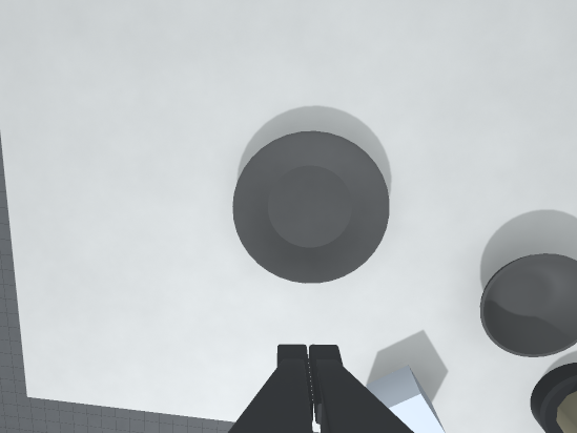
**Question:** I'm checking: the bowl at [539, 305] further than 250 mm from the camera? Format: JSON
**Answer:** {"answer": true}

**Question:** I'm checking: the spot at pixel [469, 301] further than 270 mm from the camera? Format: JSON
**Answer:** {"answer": true}

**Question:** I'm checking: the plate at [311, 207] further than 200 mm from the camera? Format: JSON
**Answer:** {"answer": true}

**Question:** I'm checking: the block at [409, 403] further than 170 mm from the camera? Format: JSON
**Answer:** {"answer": true}

